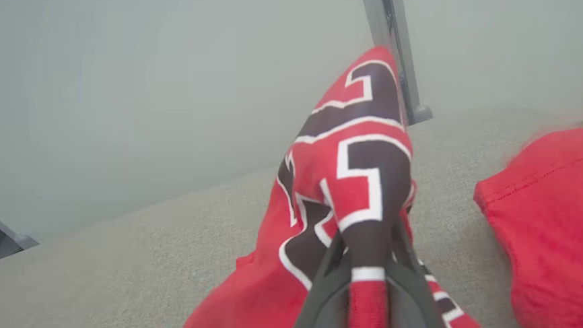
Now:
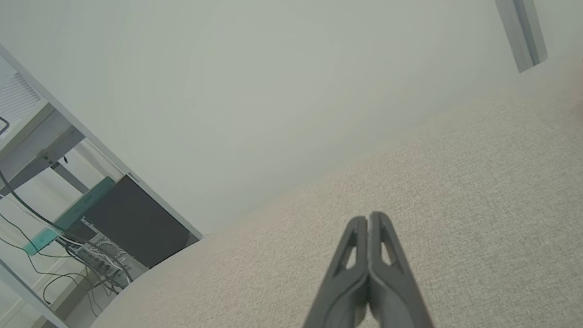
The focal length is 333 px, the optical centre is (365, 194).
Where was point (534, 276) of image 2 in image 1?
out of view
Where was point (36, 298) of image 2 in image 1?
out of view
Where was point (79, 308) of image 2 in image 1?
out of view
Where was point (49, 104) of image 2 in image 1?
out of view
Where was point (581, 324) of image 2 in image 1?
out of view
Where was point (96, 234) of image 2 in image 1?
out of view
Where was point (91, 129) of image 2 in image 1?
out of view
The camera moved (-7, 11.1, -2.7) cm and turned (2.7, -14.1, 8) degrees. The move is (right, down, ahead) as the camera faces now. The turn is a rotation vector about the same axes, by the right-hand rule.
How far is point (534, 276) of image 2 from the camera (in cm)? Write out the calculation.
Match in image 1: out of view, so can't triangulate
Depth by eye ≈ 20.1 cm
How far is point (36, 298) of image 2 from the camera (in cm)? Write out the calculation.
Match in image 1: out of view, so can't triangulate
Depth by eye ≈ 127.3 cm
